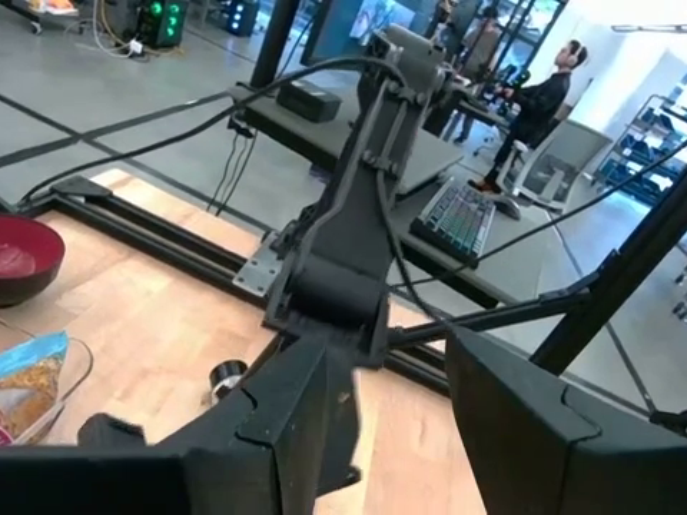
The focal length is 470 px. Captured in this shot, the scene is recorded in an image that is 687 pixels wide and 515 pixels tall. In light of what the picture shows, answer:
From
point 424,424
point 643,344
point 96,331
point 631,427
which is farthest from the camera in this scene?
point 643,344

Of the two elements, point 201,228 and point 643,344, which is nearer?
point 201,228

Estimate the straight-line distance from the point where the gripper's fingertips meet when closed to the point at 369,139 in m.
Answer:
0.261

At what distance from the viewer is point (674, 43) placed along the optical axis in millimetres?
3888

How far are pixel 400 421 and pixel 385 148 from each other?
392 mm

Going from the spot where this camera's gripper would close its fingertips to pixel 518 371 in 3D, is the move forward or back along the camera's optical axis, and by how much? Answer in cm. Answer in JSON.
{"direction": "back", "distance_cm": 2.9}

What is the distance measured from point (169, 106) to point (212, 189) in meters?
1.164

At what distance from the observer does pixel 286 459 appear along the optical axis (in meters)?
0.065

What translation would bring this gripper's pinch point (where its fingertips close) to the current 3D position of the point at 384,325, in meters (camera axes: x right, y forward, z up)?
(0.018, 0.209, -0.026)

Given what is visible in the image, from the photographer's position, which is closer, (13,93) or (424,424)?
(424,424)

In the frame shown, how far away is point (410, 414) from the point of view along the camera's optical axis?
2.029 feet

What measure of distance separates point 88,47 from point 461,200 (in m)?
3.798

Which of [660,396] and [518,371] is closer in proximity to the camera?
[518,371]

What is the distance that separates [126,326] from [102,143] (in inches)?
95.54

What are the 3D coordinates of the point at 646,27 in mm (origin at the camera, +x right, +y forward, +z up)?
(2552, 3899, 1936)

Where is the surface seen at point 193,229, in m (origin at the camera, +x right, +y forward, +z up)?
(-0.245, 0.760, 0.046)

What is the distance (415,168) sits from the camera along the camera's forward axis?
1081mm

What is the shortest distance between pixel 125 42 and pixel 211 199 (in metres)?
2.403

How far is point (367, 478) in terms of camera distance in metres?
0.508

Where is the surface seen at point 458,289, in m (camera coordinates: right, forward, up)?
(0.226, 0.910, -0.063)

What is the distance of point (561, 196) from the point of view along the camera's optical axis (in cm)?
345.1

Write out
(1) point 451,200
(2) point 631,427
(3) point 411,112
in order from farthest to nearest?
(1) point 451,200 → (3) point 411,112 → (2) point 631,427

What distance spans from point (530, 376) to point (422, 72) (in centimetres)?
33.5

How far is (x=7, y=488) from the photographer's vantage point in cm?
3.6

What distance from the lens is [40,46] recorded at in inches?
131.74

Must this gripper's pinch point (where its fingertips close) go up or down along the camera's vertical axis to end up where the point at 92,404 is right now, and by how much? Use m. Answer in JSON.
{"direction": "down", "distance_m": 0.124}

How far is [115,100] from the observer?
3.114 metres
